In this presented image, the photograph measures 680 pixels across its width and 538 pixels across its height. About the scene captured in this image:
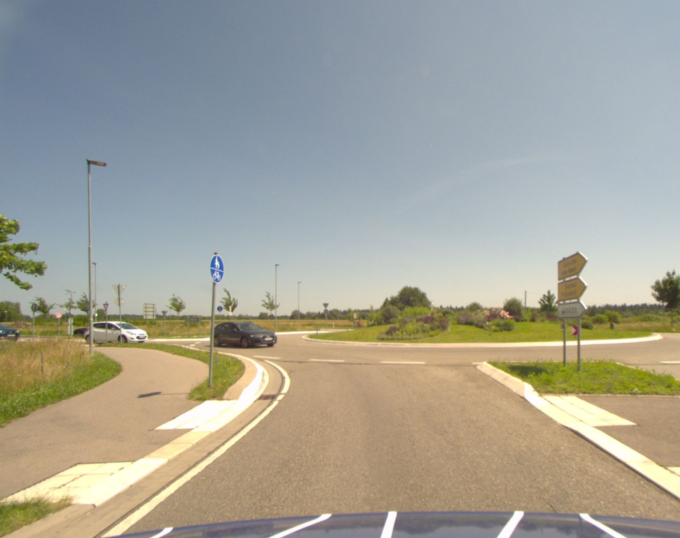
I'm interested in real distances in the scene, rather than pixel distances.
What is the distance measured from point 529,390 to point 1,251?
48.1ft

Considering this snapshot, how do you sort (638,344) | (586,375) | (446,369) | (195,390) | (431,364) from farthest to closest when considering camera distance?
(638,344) → (431,364) → (446,369) → (195,390) → (586,375)

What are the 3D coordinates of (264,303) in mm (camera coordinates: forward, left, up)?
(61037, 11418, -5730)

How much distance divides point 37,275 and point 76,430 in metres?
7.78

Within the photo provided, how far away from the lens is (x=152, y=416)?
6862mm

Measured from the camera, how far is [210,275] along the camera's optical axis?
27.3 feet

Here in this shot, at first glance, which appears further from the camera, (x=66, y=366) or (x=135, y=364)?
(x=135, y=364)

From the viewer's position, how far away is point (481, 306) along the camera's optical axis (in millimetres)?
33252

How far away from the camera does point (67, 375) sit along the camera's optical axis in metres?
11.3

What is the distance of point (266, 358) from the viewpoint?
15.9 meters

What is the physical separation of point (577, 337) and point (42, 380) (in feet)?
74.1

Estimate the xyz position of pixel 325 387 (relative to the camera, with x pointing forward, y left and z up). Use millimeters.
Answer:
(8823, 311, -2847)

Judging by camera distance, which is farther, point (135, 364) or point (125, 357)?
point (125, 357)

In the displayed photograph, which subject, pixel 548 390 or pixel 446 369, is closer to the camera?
pixel 548 390

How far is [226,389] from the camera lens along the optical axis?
8046 mm

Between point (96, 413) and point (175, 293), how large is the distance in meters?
72.4

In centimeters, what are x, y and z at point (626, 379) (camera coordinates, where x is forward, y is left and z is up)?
(715, -630, -236)

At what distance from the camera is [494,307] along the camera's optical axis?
29.3 metres

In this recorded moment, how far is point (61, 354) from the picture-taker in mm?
13483

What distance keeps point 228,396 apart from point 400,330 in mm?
15607

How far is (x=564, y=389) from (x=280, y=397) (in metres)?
5.80

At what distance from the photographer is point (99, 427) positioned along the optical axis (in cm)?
632

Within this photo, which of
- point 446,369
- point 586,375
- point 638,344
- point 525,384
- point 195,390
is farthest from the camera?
point 638,344
